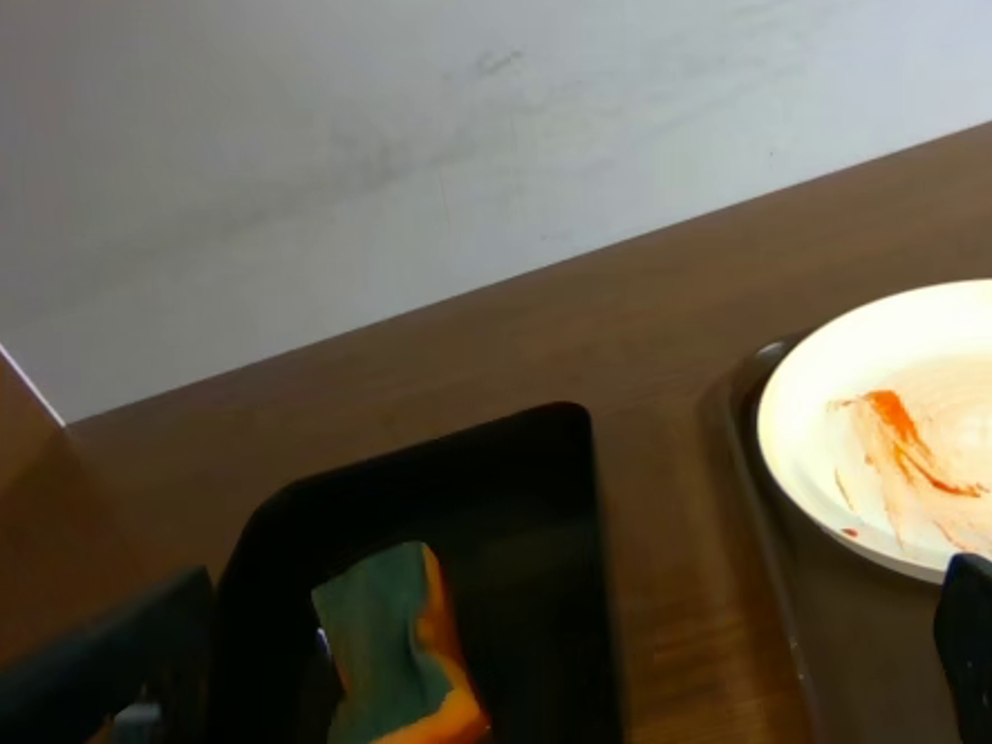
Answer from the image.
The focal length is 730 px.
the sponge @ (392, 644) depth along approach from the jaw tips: 137mm
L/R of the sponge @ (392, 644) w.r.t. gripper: left
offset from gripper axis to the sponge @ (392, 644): left by 76mm and down by 165mm
